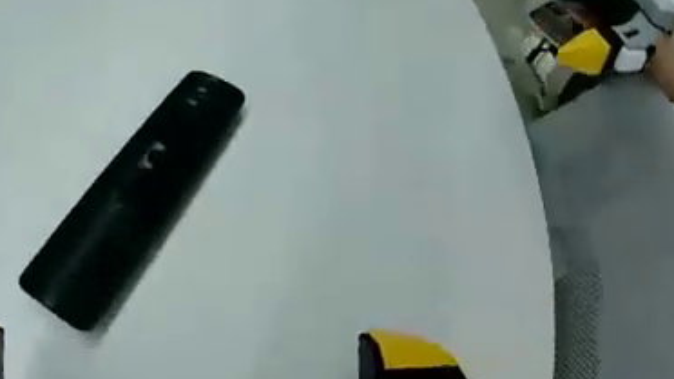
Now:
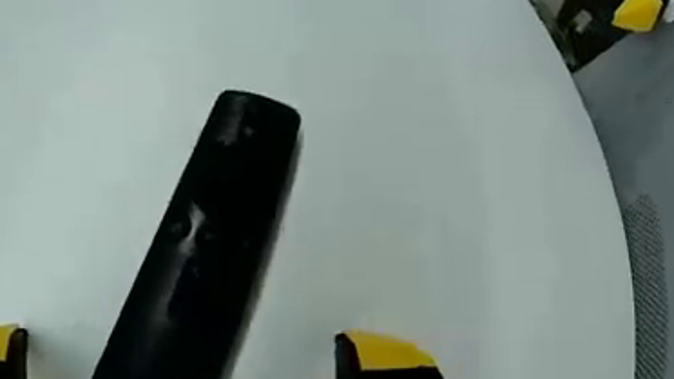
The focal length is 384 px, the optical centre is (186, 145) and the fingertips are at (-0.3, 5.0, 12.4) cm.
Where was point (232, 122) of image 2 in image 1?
[193, 91]
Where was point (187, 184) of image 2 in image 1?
[149, 124]
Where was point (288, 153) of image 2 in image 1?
[229, 120]
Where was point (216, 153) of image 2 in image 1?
[177, 108]
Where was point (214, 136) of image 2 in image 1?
[178, 98]
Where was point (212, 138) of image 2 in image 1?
[176, 99]
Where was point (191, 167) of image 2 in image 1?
[152, 118]
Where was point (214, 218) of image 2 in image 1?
[168, 149]
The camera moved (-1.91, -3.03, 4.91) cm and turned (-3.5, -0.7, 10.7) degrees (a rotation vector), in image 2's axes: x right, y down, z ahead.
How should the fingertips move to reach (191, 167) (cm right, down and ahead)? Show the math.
Same point in image 1: (152, 118)
Lens distortion: small
Corrected for the turn = (152, 118) rotated by (3.5, 0.7, -10.7) degrees = (150, 101)
Parallax in y = 101 − 167 = -66 px
Pixels from centre = 101 − 145 = -44 px
Depth = (focal length × move down − pixels from centre × move ahead) ÷ parallax = (384 × (-3.03) − (-44) × 4.91) ÷ (-66) = (-1163.52 − (-216.04)) ÷ (-66) = -947.48 ÷ (-66) = 14.4 cm
Right of the camera = (x − centre x) × depth ÷ focal length = (191 − 186) × 14.4 ÷ 384 = 0.2 cm
Down from the camera = (y − centre y) × depth ÷ focal length = (167 − 145) × 14.4 ÷ 384 = 0.8 cm
Offset = (right, down, depth) − fingertips = (0.2, 0.8, 14.4) − (-0.3, 5.0, 12.4) = (0.5, -4.2, 2.0) cm
Between the fingers? no
